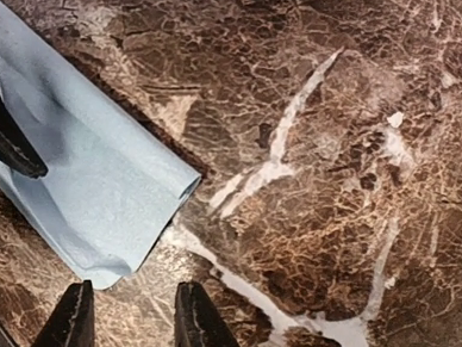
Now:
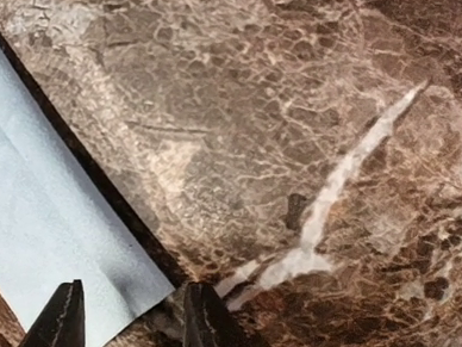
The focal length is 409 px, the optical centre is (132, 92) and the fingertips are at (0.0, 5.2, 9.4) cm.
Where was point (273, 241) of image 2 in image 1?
[251, 158]
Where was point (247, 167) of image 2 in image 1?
[229, 108]
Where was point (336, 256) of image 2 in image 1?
[296, 164]
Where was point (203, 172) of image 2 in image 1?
[199, 115]
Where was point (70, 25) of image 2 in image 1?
[95, 21]
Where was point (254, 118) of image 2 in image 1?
[233, 76]
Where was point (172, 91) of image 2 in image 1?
[175, 62]
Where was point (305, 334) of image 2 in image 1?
[281, 226]
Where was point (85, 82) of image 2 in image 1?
[107, 61]
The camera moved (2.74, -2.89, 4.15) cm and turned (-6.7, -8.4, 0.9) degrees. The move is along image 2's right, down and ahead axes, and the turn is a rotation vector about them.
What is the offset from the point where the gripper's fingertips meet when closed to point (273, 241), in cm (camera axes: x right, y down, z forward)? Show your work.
Match in image 1: (251, 158)
Lens distortion: significant, but it mostly cancels in the depth
Corrected for the turn = (251, 158) rotated by (6.7, 8.4, -0.9) degrees = (318, 109)
Parallax in y = 109 - 241 = -132 px
Pixels from centre = 109 - 92 = 17 px
Depth = (focal length · move down - pixels from centre · move ahead) / parallax = (409 · (-2.89) - 17 · 4.15) / (-132) = (-1182.01 - 70.55) / (-132) = -1252.56 / (-132) = 9.5 cm
Right of the camera ≈ 3.6 cm
Down from the camera ≈ 3.8 cm
From the fingertips = (right, down, depth) - fingertips = (3.6, 3.8, 9.5) - (0.0, 5.2, 9.4) = (3.6, -1.4, 0.1) cm
Is that point where the fingertips would close? maybe
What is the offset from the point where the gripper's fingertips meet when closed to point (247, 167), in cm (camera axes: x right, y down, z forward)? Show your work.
Match in image 1: (229, 108)
Lens distortion: small
Corrected for the turn = (229, 108) rotated by (6.7, 8.4, -0.9) degrees = (295, 58)
Parallax in y = 58 - 167 = -109 px
Pixels from centre = 58 - 92 = -34 px
Depth = (focal length · move down - pixels from centre · move ahead) / parallax = (409 · (-2.89) - (-34) · 4.15) / (-109) = (-1182.01 - (-141.1)) / (-109) = -1040.91 / (-109) = 9.5 cm
Right of the camera = (x - centre x) · depth / focal length = (247 - 132) · 9.5 / 409 = 2.7 cm
Down from the camera = (y - centre y) · depth / focal length = (167 - 92) · 9.5 / 409 = 1.7 cm
From the fingertips = (right, down, depth) - fingertips = (2.7, 1.7, 9.5) - (0.0, 5.2, 9.4) = (2.7, -3.5, 0.1) cm
Is that point where the fingertips would close? no
